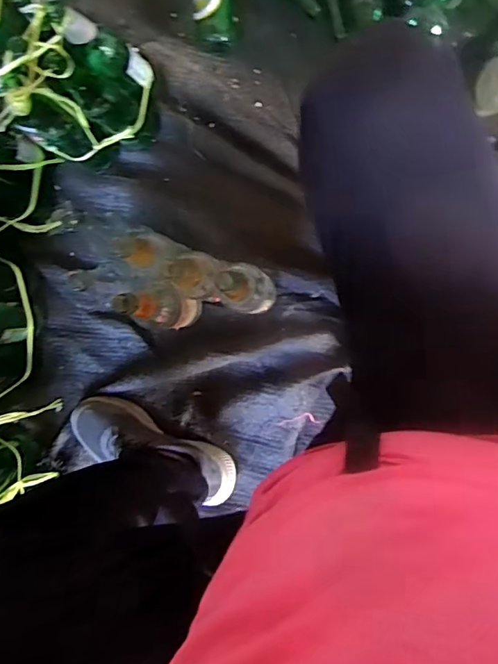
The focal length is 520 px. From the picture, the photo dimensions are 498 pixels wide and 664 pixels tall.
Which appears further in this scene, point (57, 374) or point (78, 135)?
point (57, 374)

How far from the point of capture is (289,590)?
298 millimetres

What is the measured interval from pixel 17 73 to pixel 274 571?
649 mm

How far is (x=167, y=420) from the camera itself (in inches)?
35.57

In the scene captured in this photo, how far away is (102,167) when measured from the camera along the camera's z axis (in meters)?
0.87

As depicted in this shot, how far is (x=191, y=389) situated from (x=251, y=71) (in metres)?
0.55

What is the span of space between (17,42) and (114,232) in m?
0.27

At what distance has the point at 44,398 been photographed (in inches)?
37.04

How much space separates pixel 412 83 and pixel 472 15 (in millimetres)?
509

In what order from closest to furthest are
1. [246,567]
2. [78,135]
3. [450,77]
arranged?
[246,567]
[450,77]
[78,135]

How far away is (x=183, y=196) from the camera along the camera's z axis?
2.827 ft

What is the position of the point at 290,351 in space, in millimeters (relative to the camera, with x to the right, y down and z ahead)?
(66, 27, 840)

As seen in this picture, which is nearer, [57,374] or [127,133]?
[127,133]

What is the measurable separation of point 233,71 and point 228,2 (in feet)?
0.34

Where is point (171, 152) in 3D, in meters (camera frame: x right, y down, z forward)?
(-0.132, -0.305, 0.855)

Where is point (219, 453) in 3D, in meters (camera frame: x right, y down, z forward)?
(-0.048, 0.194, 0.869)

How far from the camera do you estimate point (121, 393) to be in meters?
0.88

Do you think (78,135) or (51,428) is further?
(51,428)

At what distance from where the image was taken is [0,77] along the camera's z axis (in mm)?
644

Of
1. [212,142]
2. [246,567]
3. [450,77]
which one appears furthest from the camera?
[212,142]

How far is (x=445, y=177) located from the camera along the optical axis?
424mm

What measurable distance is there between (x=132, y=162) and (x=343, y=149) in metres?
0.55

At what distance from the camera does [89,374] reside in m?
0.92
